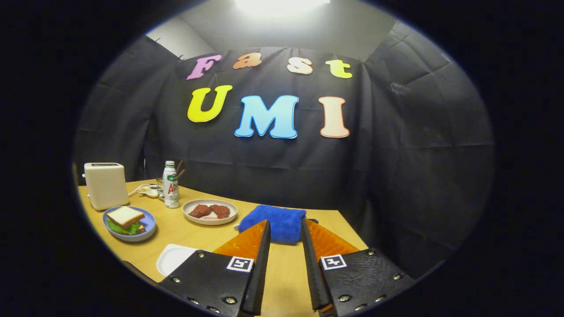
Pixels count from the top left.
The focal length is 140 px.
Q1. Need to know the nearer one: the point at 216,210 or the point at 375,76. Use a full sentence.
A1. Of the two, the point at 216,210 and the point at 375,76, the one nearest the camera is the point at 216,210.

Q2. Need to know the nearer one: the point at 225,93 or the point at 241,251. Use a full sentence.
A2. Of the two, the point at 225,93 and the point at 241,251, the one nearest the camera is the point at 241,251.

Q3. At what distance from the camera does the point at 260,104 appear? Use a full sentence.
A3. Along the camera's viewing axis, the point at 260,104 is 78.5 centimeters out.

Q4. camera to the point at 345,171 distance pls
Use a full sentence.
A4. In this image, the depth of the point at 345,171 is roughly 78.8 centimeters.

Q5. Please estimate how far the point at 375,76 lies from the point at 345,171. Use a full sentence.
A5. Going straight from the point at 375,76 to the point at 345,171 covers 88.0 centimeters.

